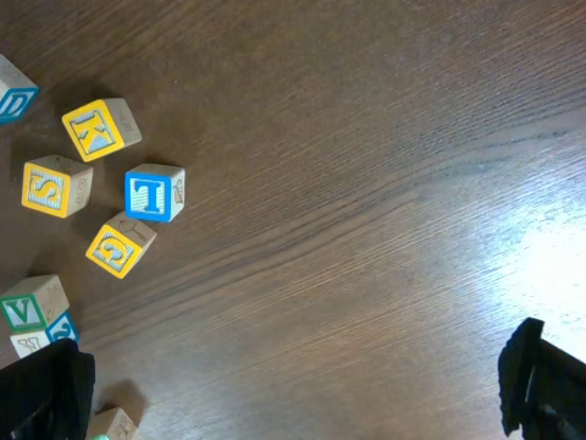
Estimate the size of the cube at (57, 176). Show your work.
True size ≈ 4.1 cm
Edge pixels: (51, 214), (61, 156)
Size in the image = sqrt((61 - 51)^2 + (214 - 156)^2) = 59 px
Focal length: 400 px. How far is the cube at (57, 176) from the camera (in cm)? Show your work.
Distance from the camera = focal length * true size / size in the image = 400 * 4.1 / 59 = 27.8 cm
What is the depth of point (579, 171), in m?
0.262
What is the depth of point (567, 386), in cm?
7.2
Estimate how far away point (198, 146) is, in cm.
27.2
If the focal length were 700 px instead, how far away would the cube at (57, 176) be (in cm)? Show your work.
Distance from the camera = focal length * true size / size in the image = 700 * 4.1 / 59 = 48.6 cm
